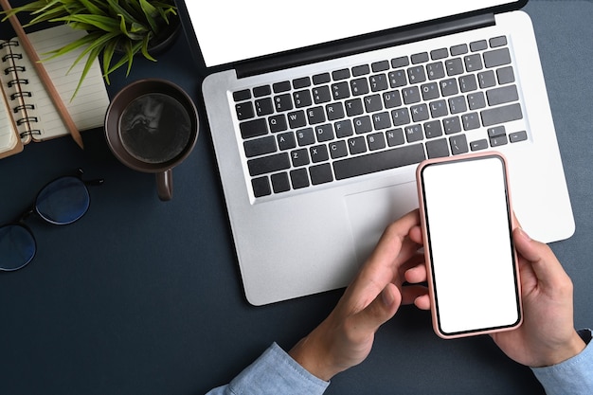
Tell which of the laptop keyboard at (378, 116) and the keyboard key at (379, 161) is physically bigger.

laptop keyboard

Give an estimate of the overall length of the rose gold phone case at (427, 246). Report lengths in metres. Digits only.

0.163

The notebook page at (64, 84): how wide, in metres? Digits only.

0.077

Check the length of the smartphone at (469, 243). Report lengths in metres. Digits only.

0.162

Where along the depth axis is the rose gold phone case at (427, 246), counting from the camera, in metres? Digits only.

0.768

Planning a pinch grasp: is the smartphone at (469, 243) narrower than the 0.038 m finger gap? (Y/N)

N

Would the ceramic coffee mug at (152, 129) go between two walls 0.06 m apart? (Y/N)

N

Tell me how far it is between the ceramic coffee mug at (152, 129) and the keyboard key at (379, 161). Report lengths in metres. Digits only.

0.217

